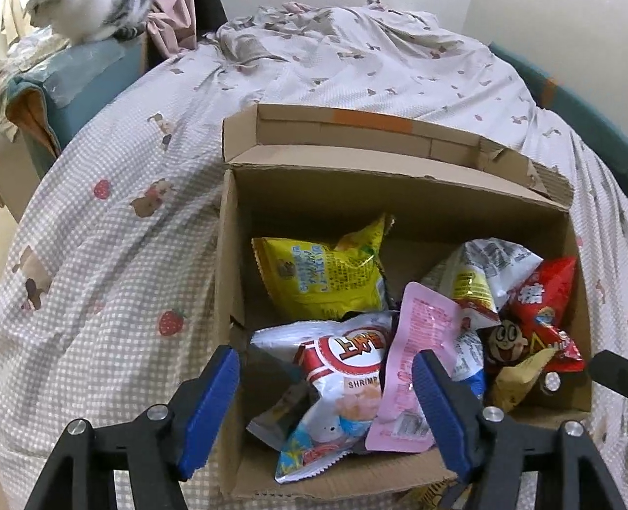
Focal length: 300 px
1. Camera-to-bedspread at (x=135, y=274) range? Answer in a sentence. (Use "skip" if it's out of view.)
I'd estimate 10.1 inches.
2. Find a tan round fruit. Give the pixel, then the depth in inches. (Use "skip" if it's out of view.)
skip
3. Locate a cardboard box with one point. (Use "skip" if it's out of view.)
(x=229, y=303)
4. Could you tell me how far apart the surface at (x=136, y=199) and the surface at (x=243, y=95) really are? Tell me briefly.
Approximately 14.3 inches.
